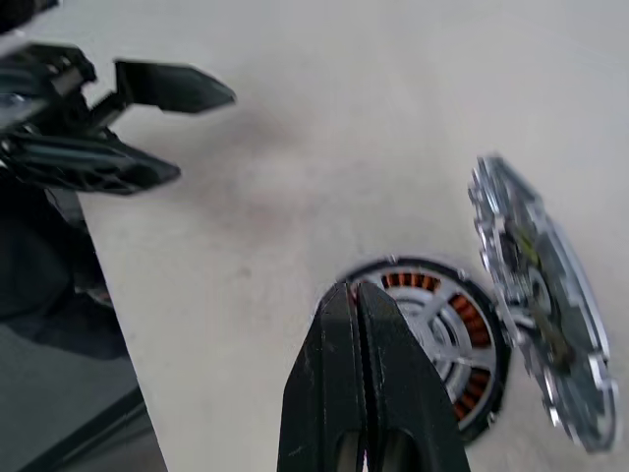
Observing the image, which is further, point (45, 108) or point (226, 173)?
point (226, 173)

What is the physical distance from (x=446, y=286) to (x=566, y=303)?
3.35 inches

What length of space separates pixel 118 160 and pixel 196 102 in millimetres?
88

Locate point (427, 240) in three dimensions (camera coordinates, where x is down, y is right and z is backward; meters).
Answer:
(0.003, 0.067, -0.222)

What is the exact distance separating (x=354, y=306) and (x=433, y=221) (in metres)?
0.16

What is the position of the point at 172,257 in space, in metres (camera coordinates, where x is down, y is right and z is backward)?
(0.015, -0.096, -0.268)

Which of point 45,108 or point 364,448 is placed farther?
point 45,108

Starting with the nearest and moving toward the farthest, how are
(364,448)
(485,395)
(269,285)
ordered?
(364,448) < (485,395) < (269,285)

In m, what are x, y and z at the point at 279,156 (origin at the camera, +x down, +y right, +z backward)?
(-0.059, -0.023, -0.289)

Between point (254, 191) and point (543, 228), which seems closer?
point (543, 228)

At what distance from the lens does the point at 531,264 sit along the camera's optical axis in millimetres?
124

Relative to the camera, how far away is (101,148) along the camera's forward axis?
6.94 inches

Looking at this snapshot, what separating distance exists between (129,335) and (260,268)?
9.5 cm

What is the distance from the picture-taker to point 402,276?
198mm

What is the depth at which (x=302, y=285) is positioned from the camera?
230mm

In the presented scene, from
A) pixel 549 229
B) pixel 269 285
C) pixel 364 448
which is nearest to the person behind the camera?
pixel 364 448

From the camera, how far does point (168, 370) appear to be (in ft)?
0.74

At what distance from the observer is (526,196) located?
125 millimetres

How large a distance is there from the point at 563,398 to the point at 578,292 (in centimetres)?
3.6

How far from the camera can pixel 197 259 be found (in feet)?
0.86

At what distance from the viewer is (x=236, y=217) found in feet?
0.89

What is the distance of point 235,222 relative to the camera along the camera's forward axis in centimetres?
26.9

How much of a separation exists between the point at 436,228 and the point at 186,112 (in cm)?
17.6
